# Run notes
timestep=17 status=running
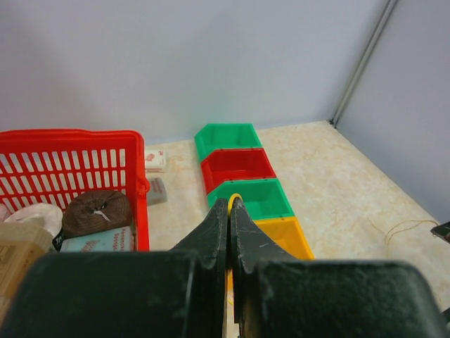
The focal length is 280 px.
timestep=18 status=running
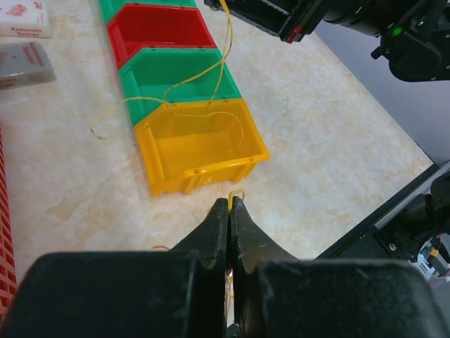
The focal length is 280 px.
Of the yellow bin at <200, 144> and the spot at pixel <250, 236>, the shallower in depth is the spot at pixel <250, 236>.
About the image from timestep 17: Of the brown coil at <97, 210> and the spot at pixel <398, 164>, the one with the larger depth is the spot at pixel <398, 164>.
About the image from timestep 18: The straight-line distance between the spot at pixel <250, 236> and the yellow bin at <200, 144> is 404 millimeters.
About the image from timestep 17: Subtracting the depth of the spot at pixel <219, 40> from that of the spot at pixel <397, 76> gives 156 millimeters.
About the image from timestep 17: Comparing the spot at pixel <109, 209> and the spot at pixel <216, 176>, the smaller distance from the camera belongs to the spot at pixel <109, 209>.
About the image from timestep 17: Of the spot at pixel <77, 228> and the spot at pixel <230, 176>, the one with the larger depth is the spot at pixel <230, 176>.
